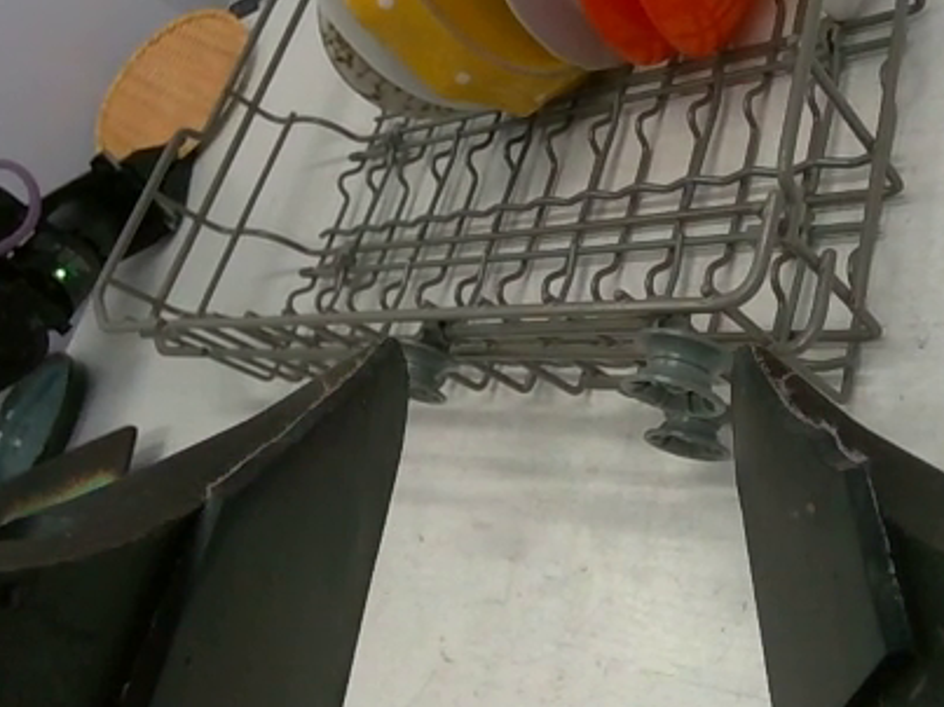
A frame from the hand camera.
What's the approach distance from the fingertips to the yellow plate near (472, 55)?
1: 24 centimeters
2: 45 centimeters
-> 1
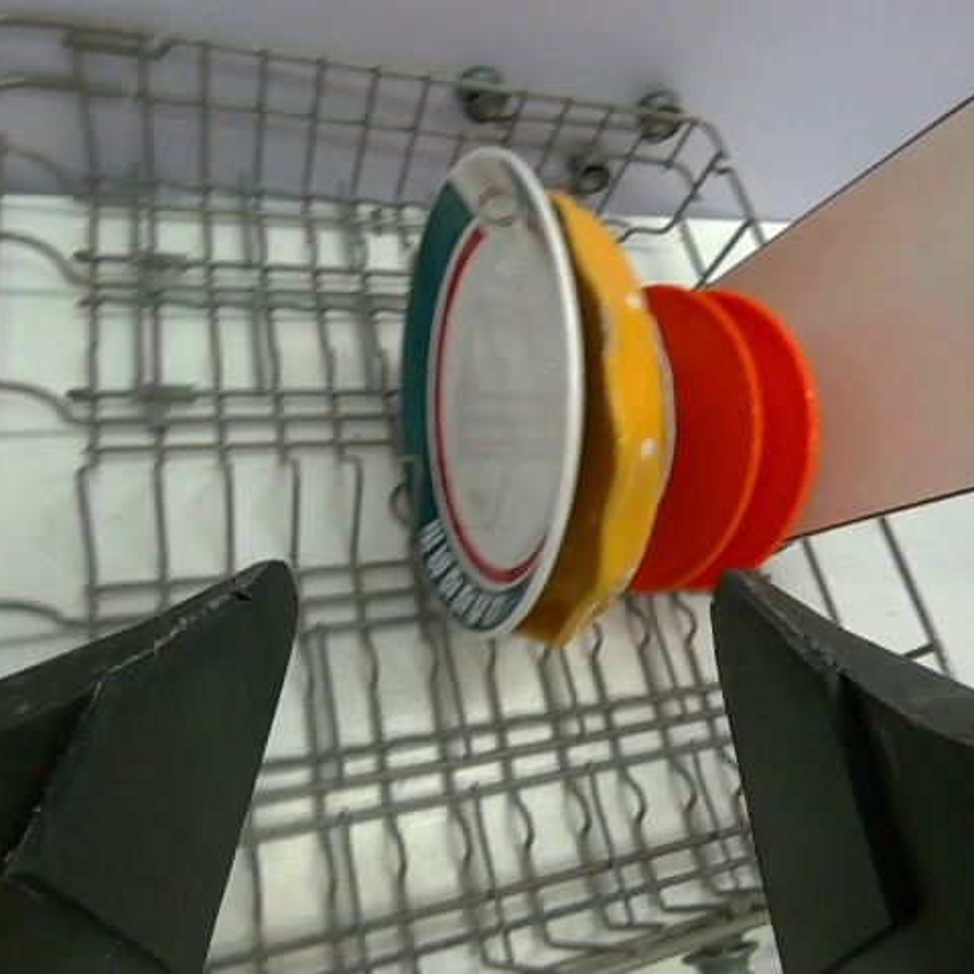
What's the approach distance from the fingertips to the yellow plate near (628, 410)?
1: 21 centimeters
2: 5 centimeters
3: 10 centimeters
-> 3
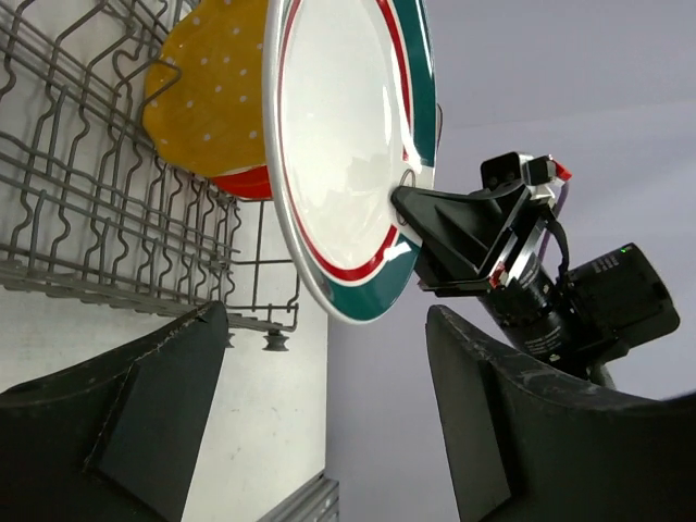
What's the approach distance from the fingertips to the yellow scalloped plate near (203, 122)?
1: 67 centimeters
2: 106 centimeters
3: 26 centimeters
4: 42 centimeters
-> 3
